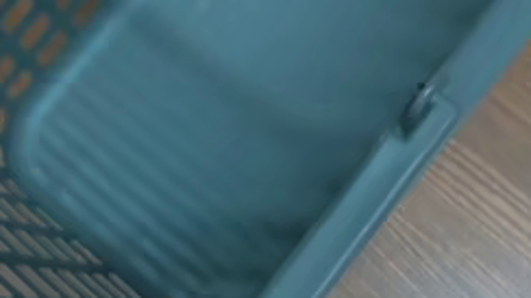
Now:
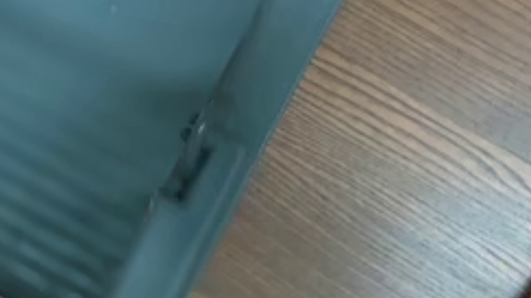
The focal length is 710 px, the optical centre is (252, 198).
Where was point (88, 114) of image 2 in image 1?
[227, 140]
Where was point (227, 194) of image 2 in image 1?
[439, 141]
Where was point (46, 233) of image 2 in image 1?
[169, 235]
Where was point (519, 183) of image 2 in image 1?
out of view
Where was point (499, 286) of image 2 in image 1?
out of view
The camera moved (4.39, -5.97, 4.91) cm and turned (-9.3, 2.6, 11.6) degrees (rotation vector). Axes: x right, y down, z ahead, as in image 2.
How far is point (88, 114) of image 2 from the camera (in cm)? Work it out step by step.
Same point in image 1: (227, 140)
Lens distortion: small
Corrected for the turn = (227, 140) rotated by (9.3, -2.6, -11.6) degrees = (170, 32)
Disparity in x = 170 - 88 = 82 px
Pixels from centre = 170 - 252 = -82 px
Depth = (focal length * move right - pixels from centre * move ahead) / disparity = (710 * 4.39 - (-82) * 4.91) / 82 = (3116.9 - (-402.62)) / 82 = 3519.52 / 82 = 42.9 cm
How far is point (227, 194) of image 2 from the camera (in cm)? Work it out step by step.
Same point in image 1: (439, 141)
Lens distortion: small
Corrected for the turn = (439, 141) rotated by (9.3, -2.6, -11.6) degrees = (383, -10)
Disparity in y = -10 - 194 = -204 px
Pixels from centre = -10 - 198 = -208 px
Depth = (focal length * move down - pixels from centre * move ahead) / disparity = (710 * (-5.97) - (-208) * 4.91) / (-204) = (-4238.7 - (-1021.28)) / (-204) = -3217.42 / (-204) = 15.8 cm
